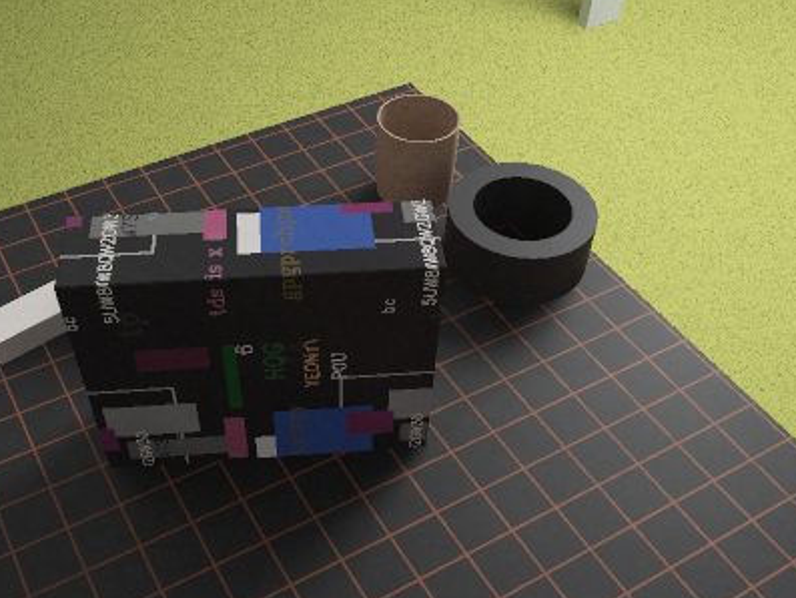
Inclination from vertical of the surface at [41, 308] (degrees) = 89°
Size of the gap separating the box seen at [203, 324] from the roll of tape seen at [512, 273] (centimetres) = 10.2 centimeters
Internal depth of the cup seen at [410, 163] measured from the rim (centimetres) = 6.5 centimeters
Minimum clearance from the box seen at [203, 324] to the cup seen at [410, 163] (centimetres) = 18.5 centimeters
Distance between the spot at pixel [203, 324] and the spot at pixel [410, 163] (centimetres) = 29.7 centimeters
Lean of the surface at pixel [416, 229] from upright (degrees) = 90°
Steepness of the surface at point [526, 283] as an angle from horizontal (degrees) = 90°
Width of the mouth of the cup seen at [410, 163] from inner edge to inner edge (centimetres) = 6.4 centimeters
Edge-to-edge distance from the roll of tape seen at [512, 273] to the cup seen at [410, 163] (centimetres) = 2.4 centimeters
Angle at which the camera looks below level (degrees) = 45°
